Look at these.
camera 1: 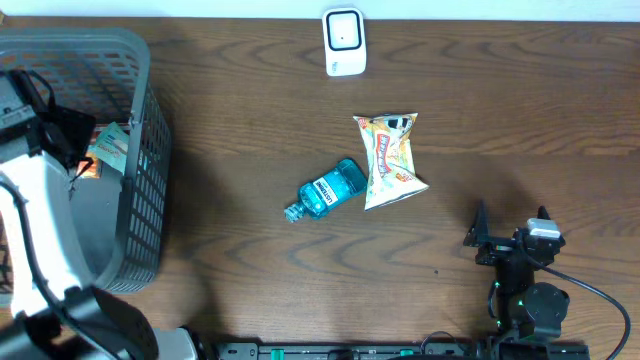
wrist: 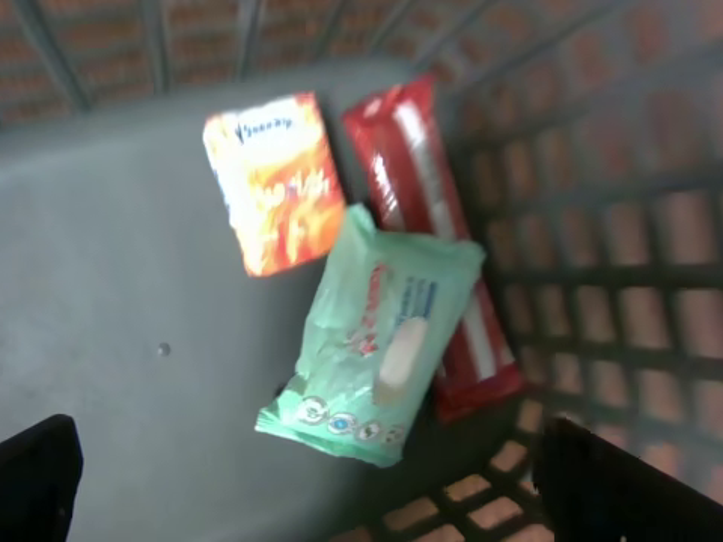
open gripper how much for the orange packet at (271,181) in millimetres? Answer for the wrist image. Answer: 53 millimeters.
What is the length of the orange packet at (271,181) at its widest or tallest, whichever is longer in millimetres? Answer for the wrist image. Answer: 74 millimeters.
